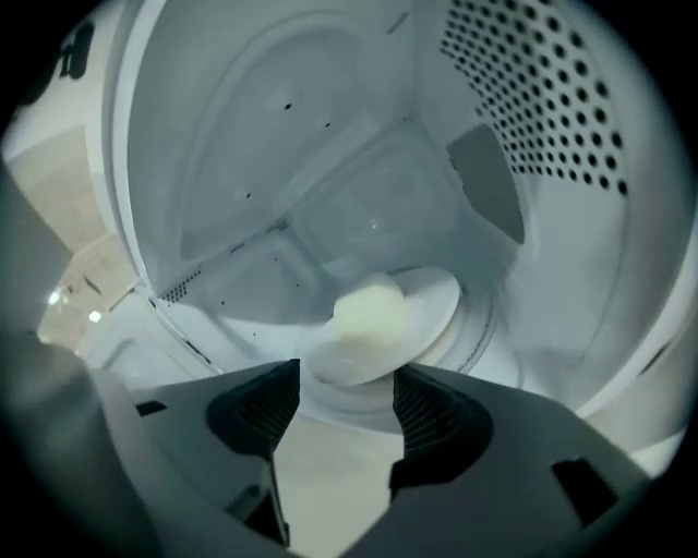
Q1. depth of the back wall at (361, 207)
Report lengths in centimeters. Digits only.
A1. 25.9

Q2. Please give distance of the back wall at (361, 207) from the surface at (473, 367). Report lengths in centimeters. Digits only.
A2. 25.5

Q3. What's the camera depth reading for the surface at (473, 367), in centimeters? Digits only.
A3. 8.6

Q4. Find which of the surface at (405, 204) and the surface at (356, 215) lies farther from the camera.
A4. surface at (356, 215)

Q5. How distant is the surface at (239, 269) from the surface at (445, 220), in centimeters? Digits only.
A5. 31.8

Q6. Need the closer of the surface at (287, 356) and the surface at (288, 409) to the camera.
A6. surface at (288, 409)

Q7. camera to the surface at (239, 269) distance pls
Report lengths in centimeters. Digits only.
A7. 22.2

